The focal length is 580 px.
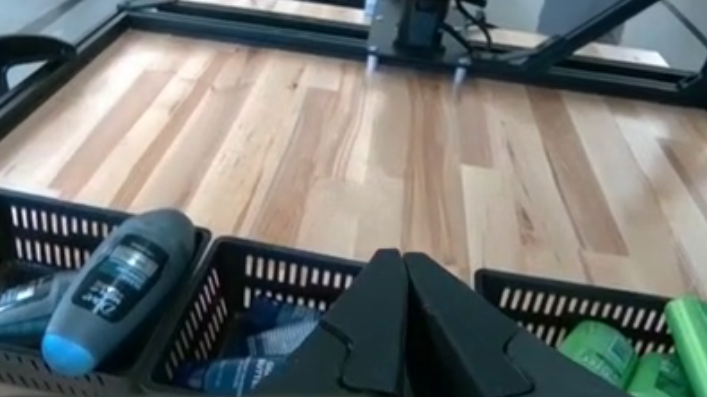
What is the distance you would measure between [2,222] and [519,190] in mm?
420

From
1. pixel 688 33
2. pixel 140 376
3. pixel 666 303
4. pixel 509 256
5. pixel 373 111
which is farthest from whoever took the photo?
pixel 688 33

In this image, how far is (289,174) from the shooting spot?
0.520 m

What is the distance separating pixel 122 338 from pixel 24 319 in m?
0.078

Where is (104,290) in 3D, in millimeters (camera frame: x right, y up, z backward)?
(-124, -46, -288)

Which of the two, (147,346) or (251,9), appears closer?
(147,346)

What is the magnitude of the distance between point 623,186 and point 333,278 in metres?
0.348

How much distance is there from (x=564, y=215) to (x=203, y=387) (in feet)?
1.161

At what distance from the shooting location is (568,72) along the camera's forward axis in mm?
735

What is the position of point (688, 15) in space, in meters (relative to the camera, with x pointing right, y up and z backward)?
(2.025, 1.112, -3.488)

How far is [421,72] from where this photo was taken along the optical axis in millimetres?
728

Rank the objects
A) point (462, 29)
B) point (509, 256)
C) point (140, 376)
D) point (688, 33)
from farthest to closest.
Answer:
point (688, 33), point (462, 29), point (509, 256), point (140, 376)

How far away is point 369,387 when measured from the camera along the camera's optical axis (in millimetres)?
61

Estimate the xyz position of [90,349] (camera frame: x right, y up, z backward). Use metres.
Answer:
(-0.123, -0.071, -0.270)

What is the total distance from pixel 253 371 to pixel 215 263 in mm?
82

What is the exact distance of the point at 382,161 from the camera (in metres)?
0.554

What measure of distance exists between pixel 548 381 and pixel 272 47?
0.723 metres

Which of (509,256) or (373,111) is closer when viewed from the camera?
(509,256)

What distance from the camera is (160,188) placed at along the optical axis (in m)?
0.486

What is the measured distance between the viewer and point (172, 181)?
495mm

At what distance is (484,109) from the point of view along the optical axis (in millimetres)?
664

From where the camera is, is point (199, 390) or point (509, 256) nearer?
point (199, 390)

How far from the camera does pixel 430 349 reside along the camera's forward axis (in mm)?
82
